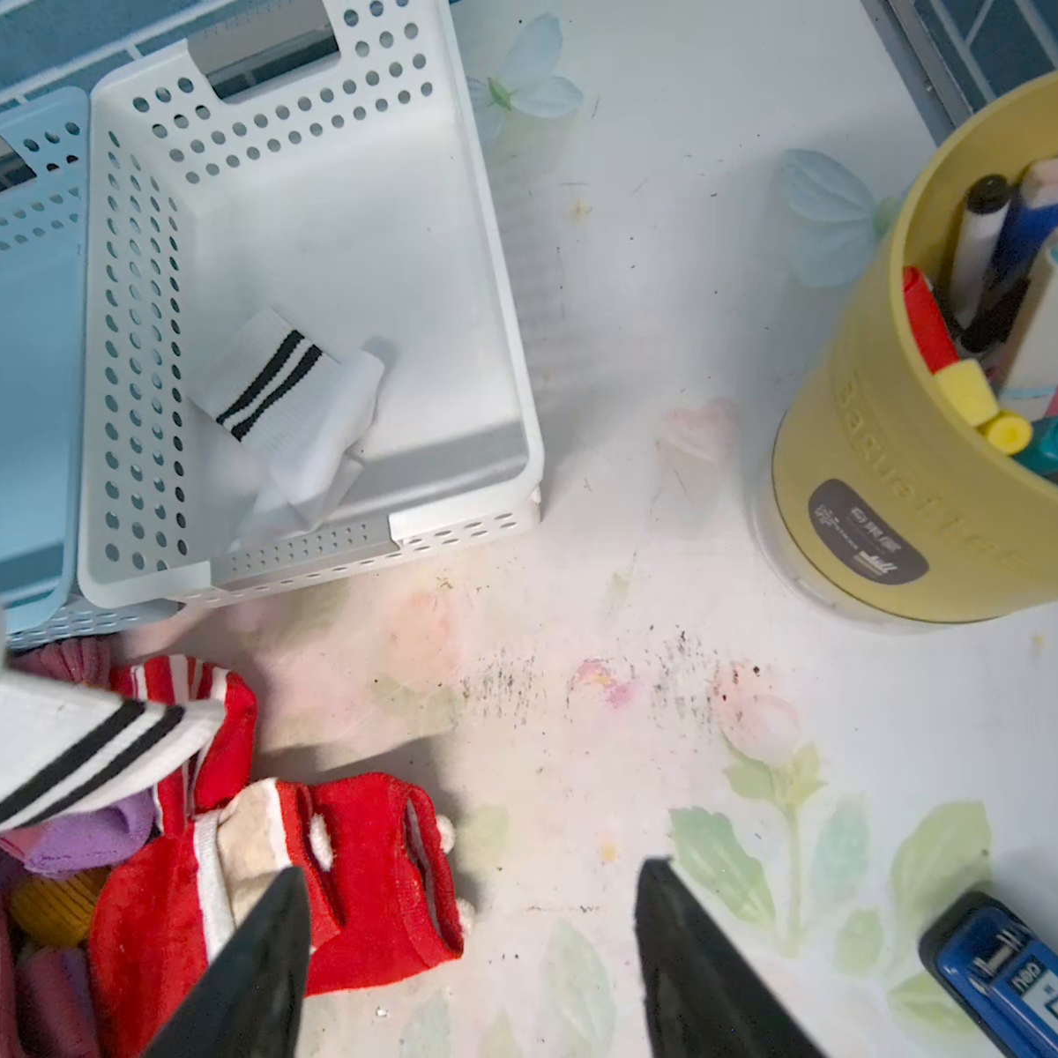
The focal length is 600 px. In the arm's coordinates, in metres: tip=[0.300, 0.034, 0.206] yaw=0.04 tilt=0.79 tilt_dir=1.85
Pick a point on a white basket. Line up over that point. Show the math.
White basket: at (118, 365)
Going straight down, the gripper lands at: (559, 792)
Gap right in the image ≈ -0.215 m
Gap up in the image ≈ 0.197 m
Image right, in the arm's axes = (cos(yaw), sin(yaw)) = (cos(0.04), sin(0.04)) = (0.999, 0.040)
Image up, in the arm's axes = (-sin(yaw), cos(yaw)) = (-0.040, 0.999)
Move = gap right × image right + gap up × image up = -0.215 × (0.999, 0.040) + 0.197 × (-0.040, 0.999) = (-0.223, 0.188) m
Target = tip + move = (0.300, 0.034) + (-0.223, 0.188) = (0.077, 0.222) m
Length of the move = √((-0.223)² + 0.188²) = 0.292 m
Lined up before moving (within 0.02 m)? 0.292 ≥ 0.02, so no
